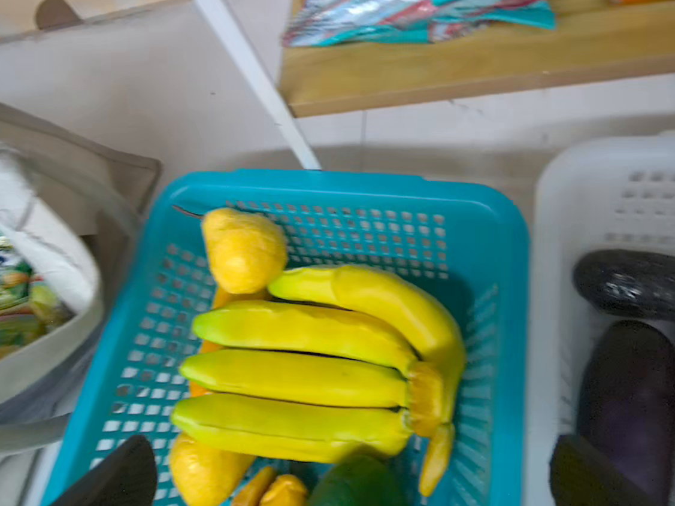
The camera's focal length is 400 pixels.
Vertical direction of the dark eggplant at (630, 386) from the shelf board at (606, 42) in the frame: down
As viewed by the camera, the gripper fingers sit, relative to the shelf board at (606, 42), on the left.
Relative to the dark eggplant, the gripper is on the left.
